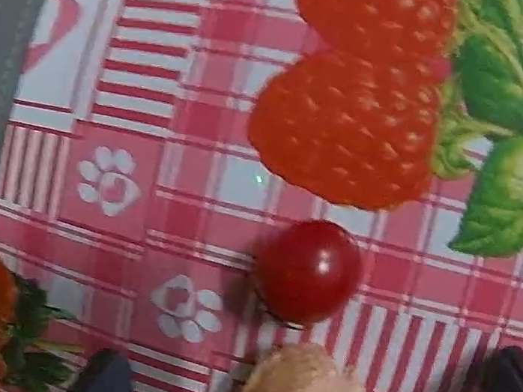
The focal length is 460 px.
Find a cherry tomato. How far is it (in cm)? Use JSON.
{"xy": [304, 270], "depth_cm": 9.5}
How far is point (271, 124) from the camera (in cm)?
10.0
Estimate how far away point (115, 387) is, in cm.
9.5
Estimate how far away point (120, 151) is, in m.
0.102
